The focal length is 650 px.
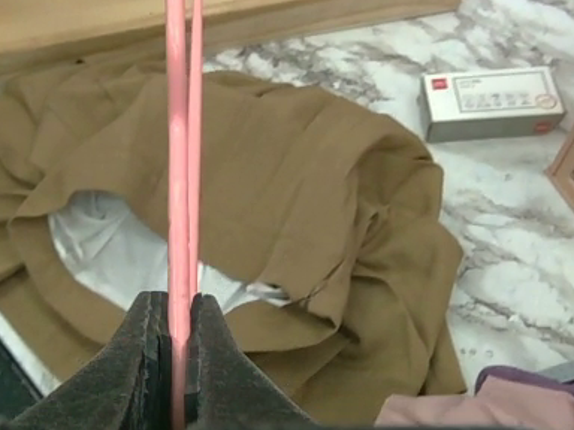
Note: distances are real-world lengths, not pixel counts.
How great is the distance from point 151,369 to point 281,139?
0.464 m

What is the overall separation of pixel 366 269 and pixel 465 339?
92 mm

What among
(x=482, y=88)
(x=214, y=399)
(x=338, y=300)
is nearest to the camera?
(x=214, y=399)

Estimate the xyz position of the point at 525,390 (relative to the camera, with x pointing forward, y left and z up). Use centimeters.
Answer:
(39.5, -13.7, -10.2)

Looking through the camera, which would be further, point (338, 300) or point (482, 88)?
point (482, 88)

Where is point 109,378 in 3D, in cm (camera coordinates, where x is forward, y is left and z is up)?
(9.0, 2.5, -2.3)

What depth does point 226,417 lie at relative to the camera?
78mm

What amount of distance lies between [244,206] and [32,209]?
170mm

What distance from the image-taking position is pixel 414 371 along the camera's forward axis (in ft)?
1.535

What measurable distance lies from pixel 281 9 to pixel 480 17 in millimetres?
209

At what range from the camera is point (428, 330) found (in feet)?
1.592

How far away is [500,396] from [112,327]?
28.2 cm

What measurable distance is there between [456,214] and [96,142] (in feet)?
1.018

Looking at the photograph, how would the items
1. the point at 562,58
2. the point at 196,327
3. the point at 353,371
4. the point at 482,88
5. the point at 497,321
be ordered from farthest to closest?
the point at 562,58 > the point at 482,88 > the point at 497,321 > the point at 353,371 > the point at 196,327

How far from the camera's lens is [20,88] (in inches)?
25.43

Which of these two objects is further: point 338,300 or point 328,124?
point 328,124

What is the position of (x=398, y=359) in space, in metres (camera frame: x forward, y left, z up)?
(0.473, -0.077, -0.103)

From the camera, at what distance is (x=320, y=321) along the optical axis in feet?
1.440

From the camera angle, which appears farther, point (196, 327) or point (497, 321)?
point (497, 321)

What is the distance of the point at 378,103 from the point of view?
648mm

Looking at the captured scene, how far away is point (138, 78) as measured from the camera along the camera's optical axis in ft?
1.838

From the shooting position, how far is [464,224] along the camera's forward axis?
22.58 inches

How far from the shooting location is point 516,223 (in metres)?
0.573
